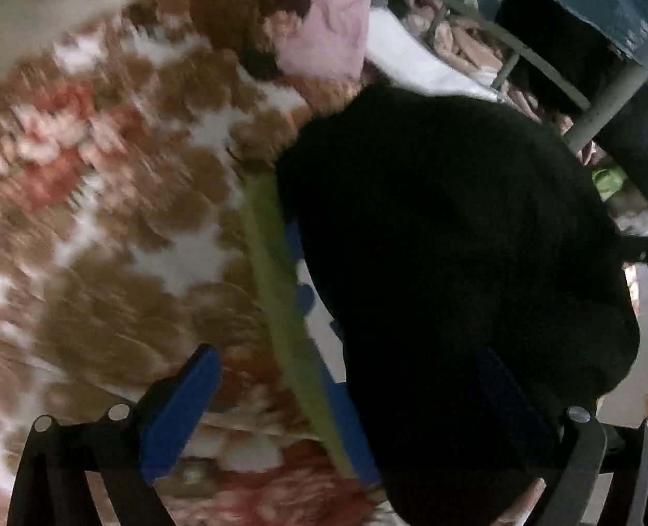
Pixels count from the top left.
### Could you estimate how far the floral blanket @ (84, 238) is from the camera? No need to be exact.
338 millimeters

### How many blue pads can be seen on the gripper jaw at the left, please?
There is one blue pad on the left jaw.

### Looking at this photo, is the black garment @ (452, 280) or pixel (156, 49) farther from where the picture was taken?
pixel (156, 49)

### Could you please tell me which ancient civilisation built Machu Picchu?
Machu Picchu was built by the Inca civilisation in the 15th century.

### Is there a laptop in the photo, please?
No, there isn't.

### Judging from the image, how far is pixel (126, 185) from the floral blanket @ (84, 238)? No need to be exact.
94 millimeters

### Depth to pixel (504, 23), please. No need to be exact.
506 millimeters

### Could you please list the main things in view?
Patterned fabric, dark cloth, gripper jaws, metal bars

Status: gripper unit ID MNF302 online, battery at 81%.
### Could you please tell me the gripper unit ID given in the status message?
MNF302

